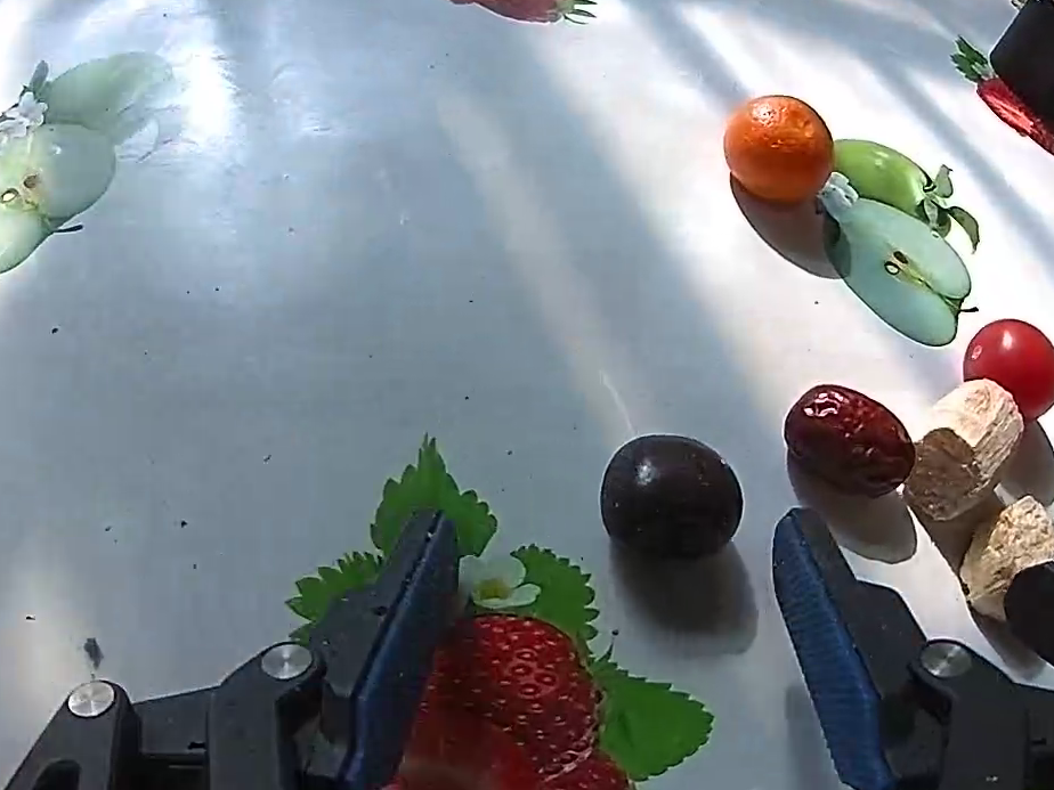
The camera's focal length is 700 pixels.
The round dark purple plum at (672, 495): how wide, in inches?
Just about 1.1 in.

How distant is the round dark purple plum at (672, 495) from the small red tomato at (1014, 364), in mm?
Roughly 109 mm in a straight line.

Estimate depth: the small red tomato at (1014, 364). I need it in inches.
Roughly 6.7 in.

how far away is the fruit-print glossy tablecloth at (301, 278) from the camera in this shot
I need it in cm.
Its depth is about 15.2 cm.

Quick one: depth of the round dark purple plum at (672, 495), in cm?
12.7 cm from the camera.

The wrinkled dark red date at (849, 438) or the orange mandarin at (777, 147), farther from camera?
My answer is the orange mandarin.

